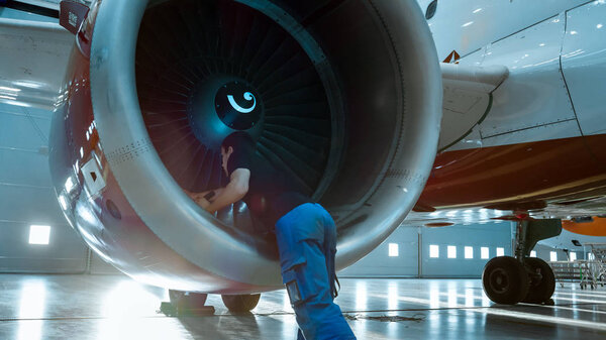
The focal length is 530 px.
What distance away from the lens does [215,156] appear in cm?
228

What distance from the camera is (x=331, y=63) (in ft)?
8.18

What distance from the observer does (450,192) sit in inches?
173

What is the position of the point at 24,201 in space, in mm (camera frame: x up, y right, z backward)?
(-809, -7187, -13562)

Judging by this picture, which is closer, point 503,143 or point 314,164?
point 314,164

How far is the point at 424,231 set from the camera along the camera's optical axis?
2119 cm

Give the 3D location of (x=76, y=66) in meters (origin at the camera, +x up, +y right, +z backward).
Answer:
(0.33, -0.72, -1.67)

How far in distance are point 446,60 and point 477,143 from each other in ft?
3.66

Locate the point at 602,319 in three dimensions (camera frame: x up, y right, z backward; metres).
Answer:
(-1.59, 3.18, -5.57)

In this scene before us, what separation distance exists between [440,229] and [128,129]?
21267 millimetres

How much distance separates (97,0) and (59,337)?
8.24 feet

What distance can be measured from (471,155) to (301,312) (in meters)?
2.30

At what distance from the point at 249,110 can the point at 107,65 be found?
0.79m

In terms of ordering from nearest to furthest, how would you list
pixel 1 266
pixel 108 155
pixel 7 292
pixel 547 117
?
pixel 108 155 < pixel 547 117 < pixel 7 292 < pixel 1 266

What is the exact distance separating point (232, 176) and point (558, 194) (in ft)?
10.5

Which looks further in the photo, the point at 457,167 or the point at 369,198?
the point at 457,167

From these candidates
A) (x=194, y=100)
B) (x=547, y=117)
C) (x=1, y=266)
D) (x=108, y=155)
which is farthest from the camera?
(x=1, y=266)

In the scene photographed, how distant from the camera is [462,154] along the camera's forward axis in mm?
3771

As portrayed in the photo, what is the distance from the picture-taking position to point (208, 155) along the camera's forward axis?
2.26 m

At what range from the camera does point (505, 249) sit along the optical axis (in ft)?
79.8

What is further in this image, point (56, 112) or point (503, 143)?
point (503, 143)

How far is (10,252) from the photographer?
42.6ft

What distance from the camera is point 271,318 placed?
4.80m
